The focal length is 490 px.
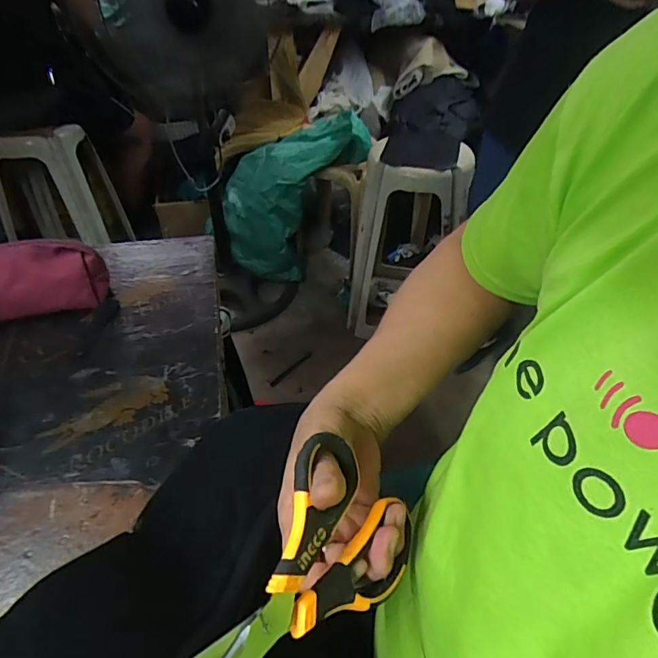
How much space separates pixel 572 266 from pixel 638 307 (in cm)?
4.4

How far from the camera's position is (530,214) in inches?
11.31

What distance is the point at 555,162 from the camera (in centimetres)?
25.0

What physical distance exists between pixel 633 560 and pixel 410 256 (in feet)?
5.577

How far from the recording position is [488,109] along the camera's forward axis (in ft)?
3.327

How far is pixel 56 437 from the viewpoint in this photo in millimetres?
410

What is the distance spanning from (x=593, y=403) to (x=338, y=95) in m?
1.750

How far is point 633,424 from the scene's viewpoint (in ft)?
0.614

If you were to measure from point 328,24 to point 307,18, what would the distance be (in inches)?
5.04

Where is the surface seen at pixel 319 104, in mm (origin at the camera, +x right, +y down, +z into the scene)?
(-34, -773, 1682)

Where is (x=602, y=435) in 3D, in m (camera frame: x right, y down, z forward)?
(0.110, 0.043, 0.196)

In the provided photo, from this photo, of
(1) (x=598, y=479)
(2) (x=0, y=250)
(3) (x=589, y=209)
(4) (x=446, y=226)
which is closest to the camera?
(1) (x=598, y=479)

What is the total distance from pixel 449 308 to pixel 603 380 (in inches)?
7.75

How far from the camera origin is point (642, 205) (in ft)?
0.660

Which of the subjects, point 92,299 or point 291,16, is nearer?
point 92,299

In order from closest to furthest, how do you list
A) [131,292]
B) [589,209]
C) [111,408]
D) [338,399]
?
[589,209] < [338,399] < [111,408] < [131,292]

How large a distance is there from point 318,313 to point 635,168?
1.448 metres

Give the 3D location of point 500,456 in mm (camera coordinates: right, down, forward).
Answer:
(86, 64, 244)

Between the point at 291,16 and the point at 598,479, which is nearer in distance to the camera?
the point at 598,479

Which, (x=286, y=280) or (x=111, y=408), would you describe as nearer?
(x=111, y=408)

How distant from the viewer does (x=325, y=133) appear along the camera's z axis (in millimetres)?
1411

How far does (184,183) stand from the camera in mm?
1710

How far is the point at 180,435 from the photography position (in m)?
0.408
